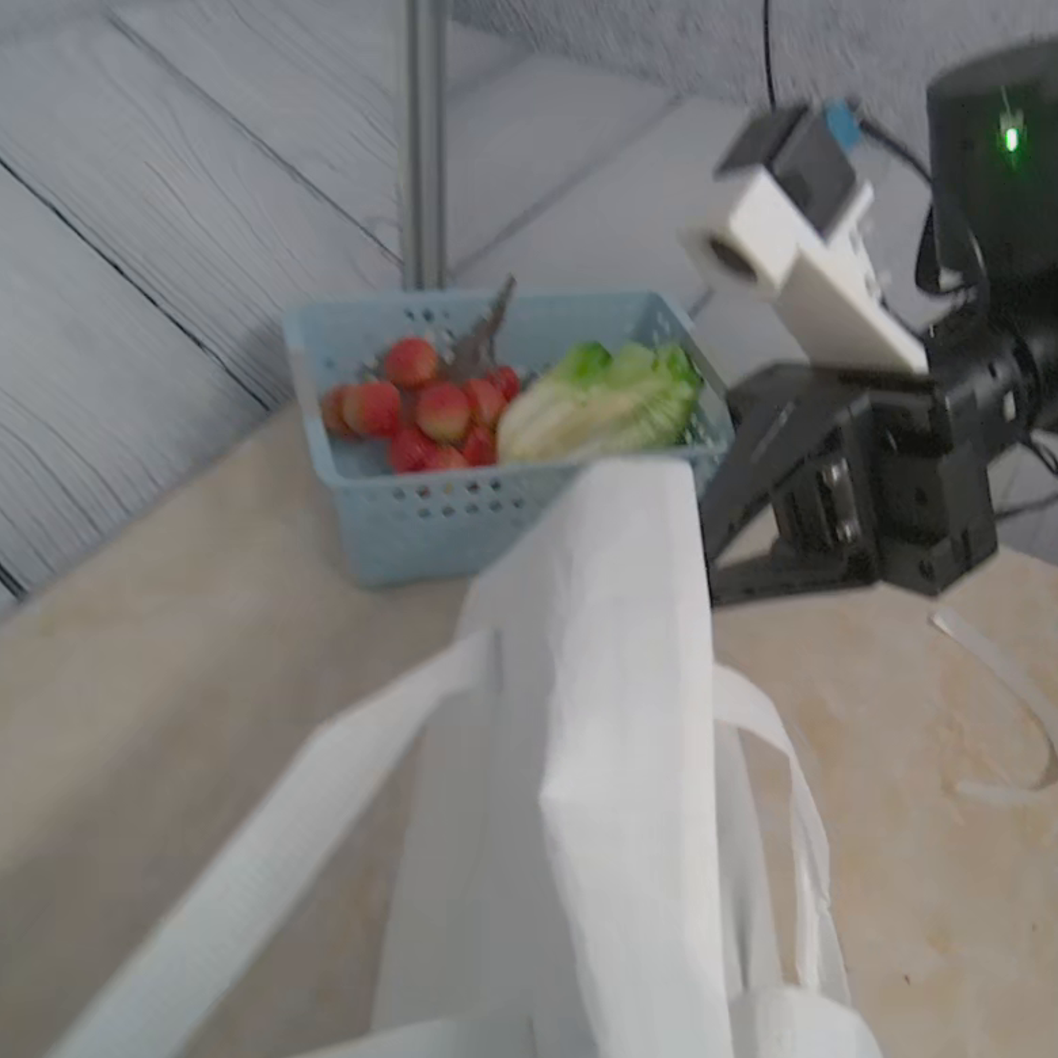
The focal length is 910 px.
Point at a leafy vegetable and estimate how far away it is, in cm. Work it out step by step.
Position in the image: (608, 400)
Endpoints: (509, 405), (699, 392)
Span in the image = √((699 - 509)² + (405 - 392)²) = 190 px
True span ≈ 13.4 cm
Distance from the camera = focal length × true span / span in the image = 910 × 13.4 / 190 = 64.2 cm
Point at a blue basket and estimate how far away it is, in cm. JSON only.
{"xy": [427, 525], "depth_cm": 55.6}
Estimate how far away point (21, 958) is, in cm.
38.5
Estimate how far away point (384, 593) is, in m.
0.553
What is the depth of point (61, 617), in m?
0.507
